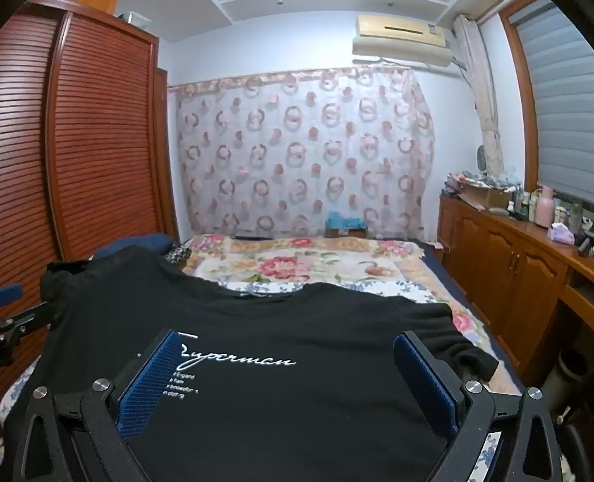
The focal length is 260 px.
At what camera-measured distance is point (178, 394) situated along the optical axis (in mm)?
227

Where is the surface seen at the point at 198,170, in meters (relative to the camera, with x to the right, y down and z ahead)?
(-0.897, -0.655, 2.165)

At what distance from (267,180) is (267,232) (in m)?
0.47

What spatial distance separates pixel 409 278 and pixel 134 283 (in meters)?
1.05

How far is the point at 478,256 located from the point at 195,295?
5.560 feet

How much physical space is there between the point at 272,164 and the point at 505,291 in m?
1.95

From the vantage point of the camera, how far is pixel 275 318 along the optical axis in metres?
0.37

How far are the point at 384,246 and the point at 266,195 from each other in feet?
3.82

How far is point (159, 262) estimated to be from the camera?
1.398 ft

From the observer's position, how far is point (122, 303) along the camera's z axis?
0.32m

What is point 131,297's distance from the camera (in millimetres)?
337

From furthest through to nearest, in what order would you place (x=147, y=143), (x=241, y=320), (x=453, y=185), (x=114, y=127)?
(x=453, y=185) > (x=147, y=143) > (x=114, y=127) > (x=241, y=320)

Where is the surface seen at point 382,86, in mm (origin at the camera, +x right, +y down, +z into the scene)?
(718, -1298, 1767)

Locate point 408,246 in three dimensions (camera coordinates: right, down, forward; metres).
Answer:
(0.669, 0.023, 1.426)

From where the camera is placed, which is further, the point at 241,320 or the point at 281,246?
the point at 281,246

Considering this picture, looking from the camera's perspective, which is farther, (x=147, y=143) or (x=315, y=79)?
(x=315, y=79)

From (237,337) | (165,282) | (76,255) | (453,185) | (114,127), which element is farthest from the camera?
(453,185)

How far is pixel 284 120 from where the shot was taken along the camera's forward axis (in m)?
1.97

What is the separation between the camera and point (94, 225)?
82.8cm

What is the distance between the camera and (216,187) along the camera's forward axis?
7.208ft

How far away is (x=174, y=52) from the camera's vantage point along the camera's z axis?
181.8 centimetres

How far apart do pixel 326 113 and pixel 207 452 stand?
218.2cm
